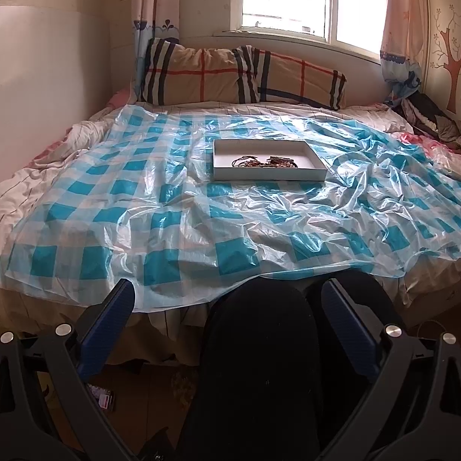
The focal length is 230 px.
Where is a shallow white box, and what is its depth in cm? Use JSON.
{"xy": [270, 148], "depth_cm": 68.7}
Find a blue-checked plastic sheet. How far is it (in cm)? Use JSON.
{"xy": [136, 209], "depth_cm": 43.3}
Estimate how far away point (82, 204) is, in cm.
41.6
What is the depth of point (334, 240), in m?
0.35
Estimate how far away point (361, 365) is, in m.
0.06
